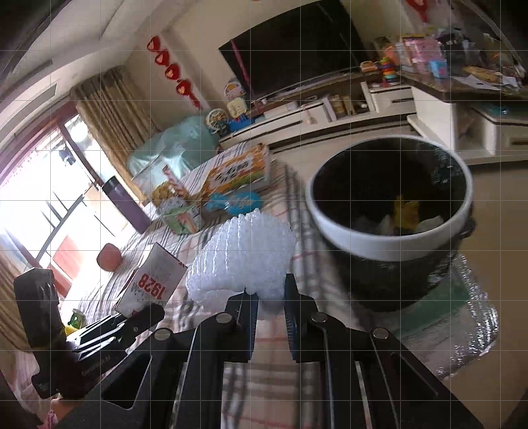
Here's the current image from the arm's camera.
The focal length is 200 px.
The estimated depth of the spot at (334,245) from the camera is 0.19 m.
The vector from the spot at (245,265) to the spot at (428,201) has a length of 0.28 m.
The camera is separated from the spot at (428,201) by 0.22 m.
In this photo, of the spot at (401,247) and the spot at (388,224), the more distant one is the spot at (388,224).
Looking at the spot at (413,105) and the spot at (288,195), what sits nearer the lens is the spot at (288,195).
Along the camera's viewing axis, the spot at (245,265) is 0.10 m out.
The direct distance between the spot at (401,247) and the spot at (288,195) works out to 0.18 m.
